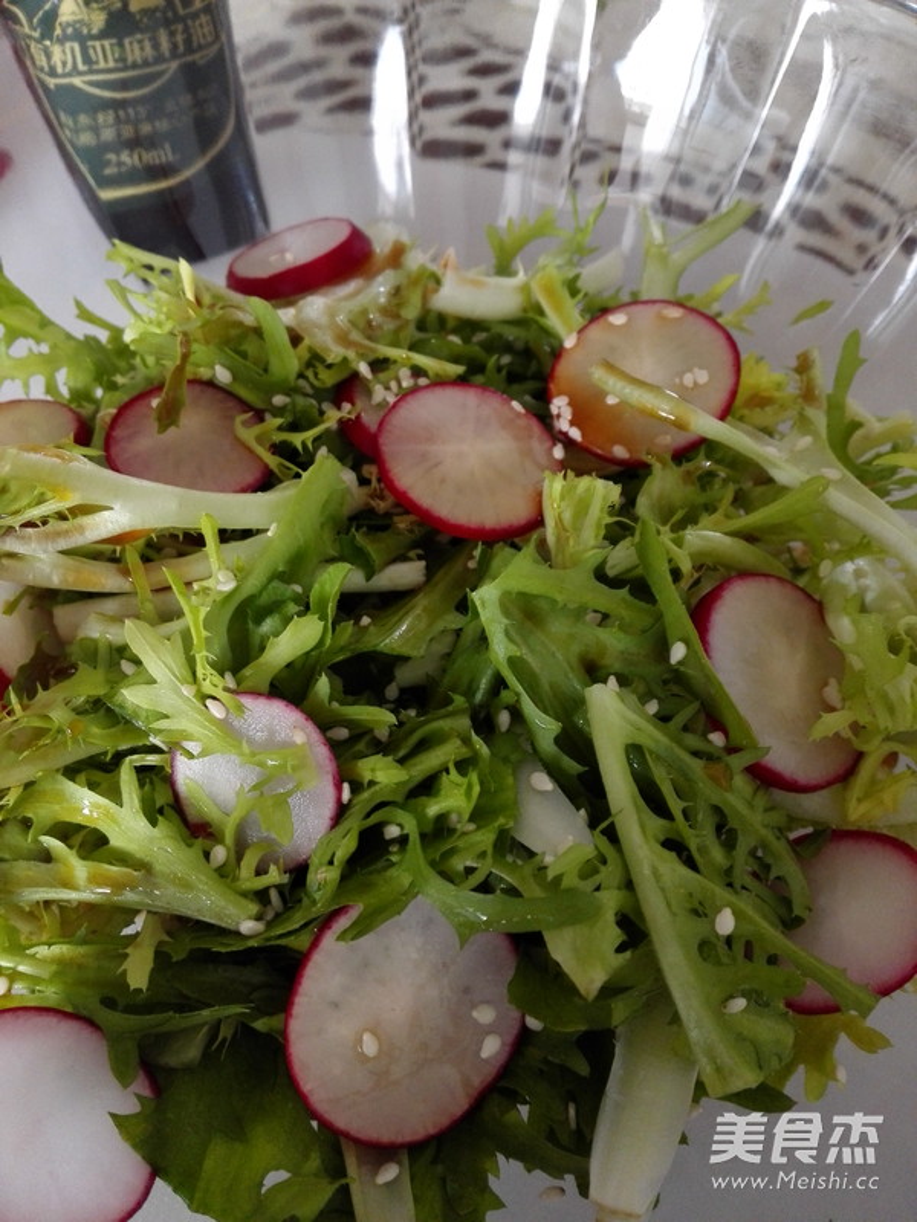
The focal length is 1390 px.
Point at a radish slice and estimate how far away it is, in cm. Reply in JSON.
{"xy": [399, 1024], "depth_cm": 16.0}
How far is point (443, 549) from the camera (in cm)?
18.5
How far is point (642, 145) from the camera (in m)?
0.24
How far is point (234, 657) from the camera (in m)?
0.17
